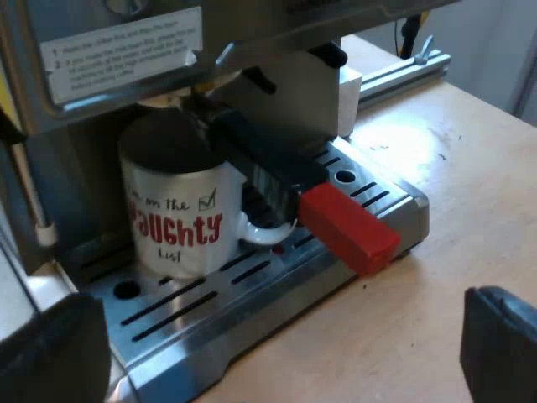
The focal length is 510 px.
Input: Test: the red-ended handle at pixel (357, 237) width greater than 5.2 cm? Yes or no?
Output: No.
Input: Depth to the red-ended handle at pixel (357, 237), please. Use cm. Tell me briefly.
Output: That's 21.5 cm.
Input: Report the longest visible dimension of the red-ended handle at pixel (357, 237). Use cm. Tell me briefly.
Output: Around 4.9 cm long.
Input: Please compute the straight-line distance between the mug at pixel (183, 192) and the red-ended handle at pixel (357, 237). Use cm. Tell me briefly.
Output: That's roughly 14.1 cm.
